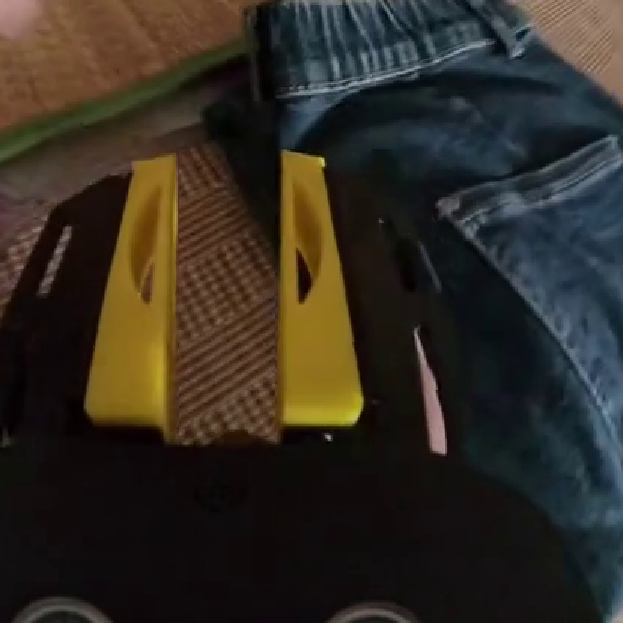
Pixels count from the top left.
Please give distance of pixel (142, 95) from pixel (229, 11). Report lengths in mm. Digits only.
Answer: 124
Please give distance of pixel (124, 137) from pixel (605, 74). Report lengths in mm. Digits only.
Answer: 580
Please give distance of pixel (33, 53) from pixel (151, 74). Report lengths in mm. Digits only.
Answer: 119
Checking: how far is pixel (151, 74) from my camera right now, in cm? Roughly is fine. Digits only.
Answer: 29
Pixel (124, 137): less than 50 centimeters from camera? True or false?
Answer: true
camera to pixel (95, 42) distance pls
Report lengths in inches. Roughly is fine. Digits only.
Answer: 11
